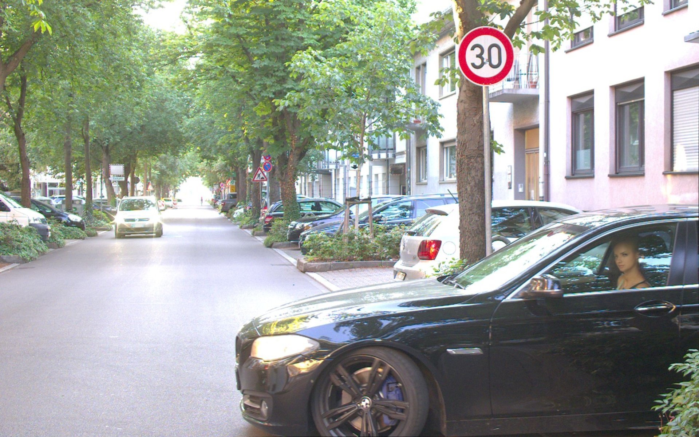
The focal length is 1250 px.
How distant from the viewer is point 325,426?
283 inches

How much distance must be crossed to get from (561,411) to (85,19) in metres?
28.4

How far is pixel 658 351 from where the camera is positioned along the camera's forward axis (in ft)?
23.8

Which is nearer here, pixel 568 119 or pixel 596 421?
pixel 596 421

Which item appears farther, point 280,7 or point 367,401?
point 280,7

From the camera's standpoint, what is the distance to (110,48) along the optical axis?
36.1 meters

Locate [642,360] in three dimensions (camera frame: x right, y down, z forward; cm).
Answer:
(170, 84, 718)

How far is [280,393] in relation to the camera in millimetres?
7113

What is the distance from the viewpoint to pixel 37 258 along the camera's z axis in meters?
31.3

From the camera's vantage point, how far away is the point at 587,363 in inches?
282

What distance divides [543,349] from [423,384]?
0.71 meters

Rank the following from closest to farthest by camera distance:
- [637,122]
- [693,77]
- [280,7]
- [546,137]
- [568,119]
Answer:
[693,77] < [637,122] < [568,119] < [546,137] < [280,7]

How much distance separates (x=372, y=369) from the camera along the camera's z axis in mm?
7532

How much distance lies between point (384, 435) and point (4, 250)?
25165 millimetres

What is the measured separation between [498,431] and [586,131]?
76.6 ft

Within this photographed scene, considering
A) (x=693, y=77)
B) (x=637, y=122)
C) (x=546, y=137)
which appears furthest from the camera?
(x=546, y=137)

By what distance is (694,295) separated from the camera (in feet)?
23.9

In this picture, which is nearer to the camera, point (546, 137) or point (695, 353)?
point (695, 353)

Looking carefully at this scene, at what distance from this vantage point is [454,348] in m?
7.18

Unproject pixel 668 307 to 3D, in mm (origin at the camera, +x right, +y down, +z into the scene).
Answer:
(1865, 540, 7227)

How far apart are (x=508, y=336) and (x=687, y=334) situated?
3.37 ft

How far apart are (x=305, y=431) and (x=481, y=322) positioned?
1185 mm

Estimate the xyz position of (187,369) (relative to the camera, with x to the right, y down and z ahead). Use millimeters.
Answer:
(-1431, 1382, 11165)
